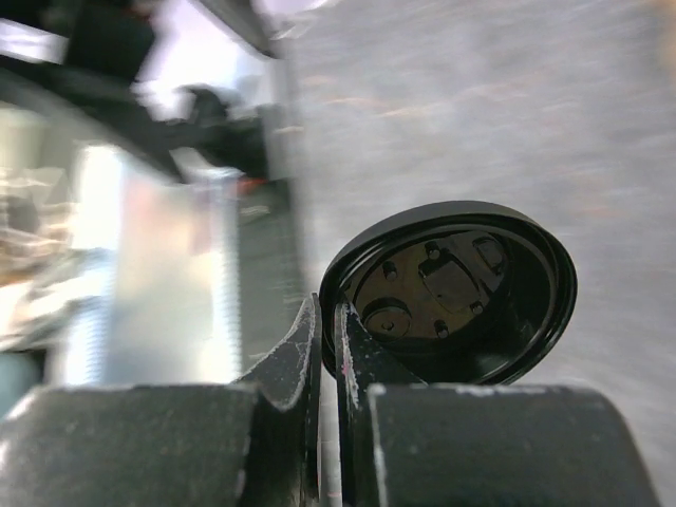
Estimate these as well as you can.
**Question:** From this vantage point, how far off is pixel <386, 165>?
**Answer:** roughly 50.3 centimeters

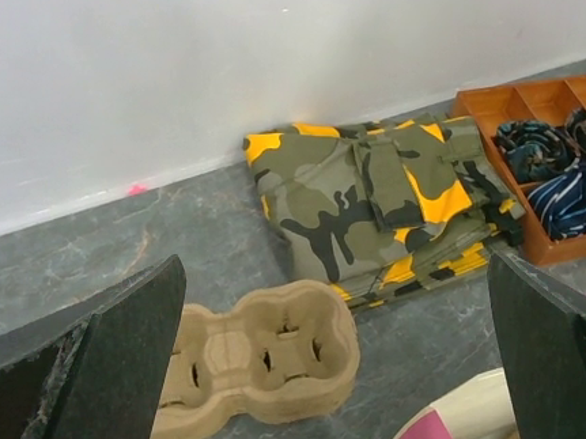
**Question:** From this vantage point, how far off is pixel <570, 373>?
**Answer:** roughly 9.4 centimeters

